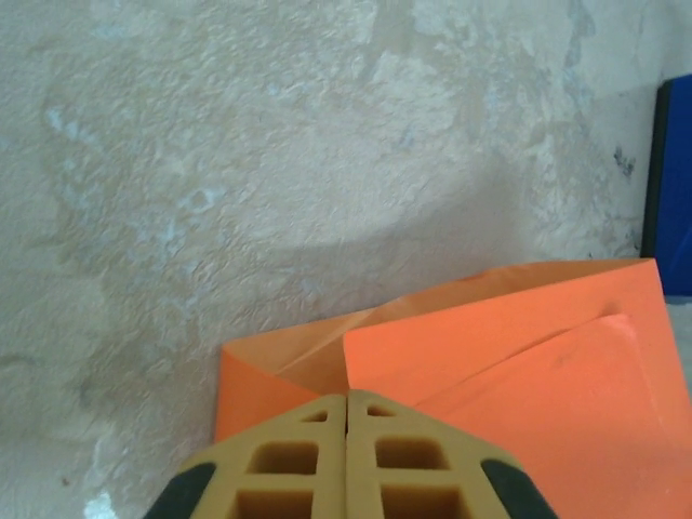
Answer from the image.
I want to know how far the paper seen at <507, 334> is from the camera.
12.6 centimetres
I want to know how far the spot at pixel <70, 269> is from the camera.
9.5 centimetres
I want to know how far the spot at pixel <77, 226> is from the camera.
9.6 centimetres
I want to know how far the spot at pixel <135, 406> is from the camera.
10.4 centimetres
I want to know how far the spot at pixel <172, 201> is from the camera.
10.8 centimetres
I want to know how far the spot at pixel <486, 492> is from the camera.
5.5 centimetres
